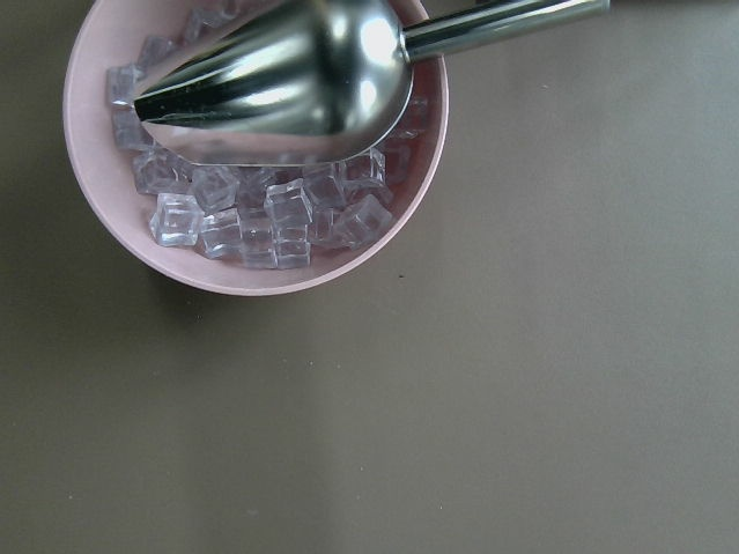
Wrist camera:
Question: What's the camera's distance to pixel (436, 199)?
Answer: 36.8 cm

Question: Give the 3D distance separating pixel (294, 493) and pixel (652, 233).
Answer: 30.2 cm

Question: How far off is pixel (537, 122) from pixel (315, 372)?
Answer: 23.0 cm

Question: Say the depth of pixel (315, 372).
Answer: 36.7 cm

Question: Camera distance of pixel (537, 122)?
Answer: 36.8 cm

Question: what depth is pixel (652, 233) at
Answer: 36.4 cm

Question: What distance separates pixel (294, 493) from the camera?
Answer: 36.5 cm

